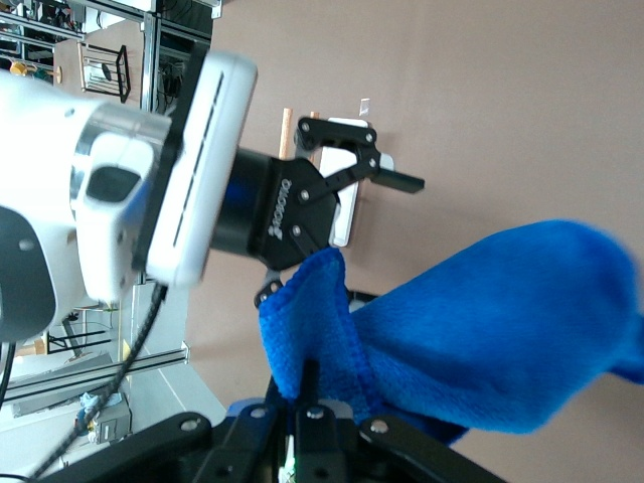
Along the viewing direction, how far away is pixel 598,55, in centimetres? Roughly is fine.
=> 45
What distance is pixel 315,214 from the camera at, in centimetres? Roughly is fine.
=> 26
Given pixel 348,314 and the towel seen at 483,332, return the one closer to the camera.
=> pixel 348,314
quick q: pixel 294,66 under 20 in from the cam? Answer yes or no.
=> No.
